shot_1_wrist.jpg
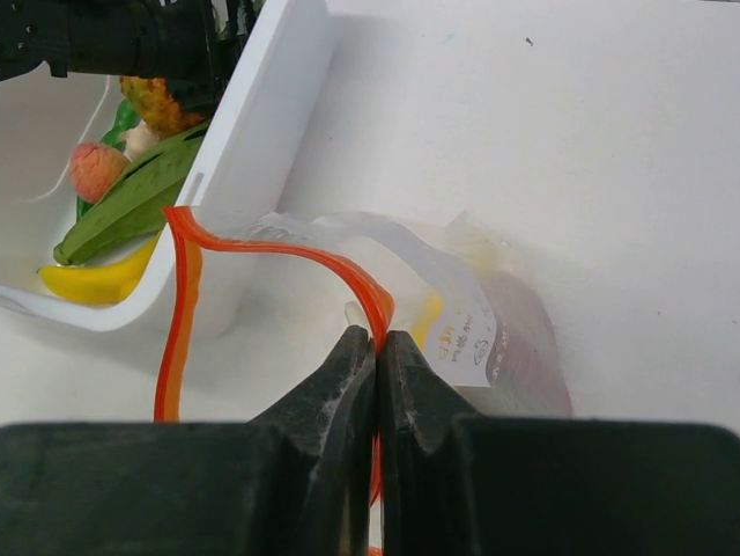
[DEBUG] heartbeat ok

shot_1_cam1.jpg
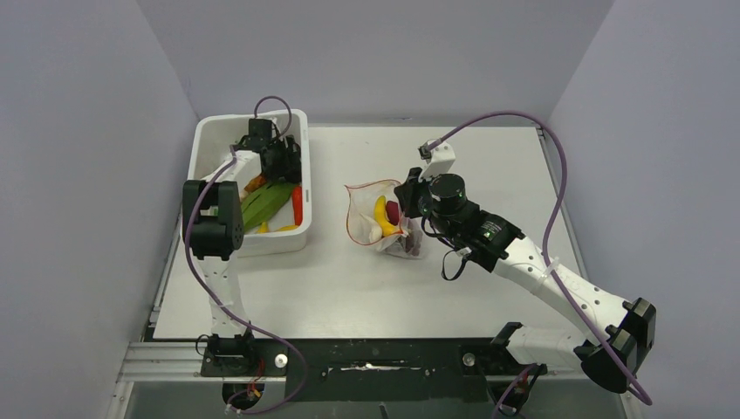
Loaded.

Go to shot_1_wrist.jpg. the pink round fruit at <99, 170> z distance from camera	519 mm
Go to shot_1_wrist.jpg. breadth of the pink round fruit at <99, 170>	55 mm
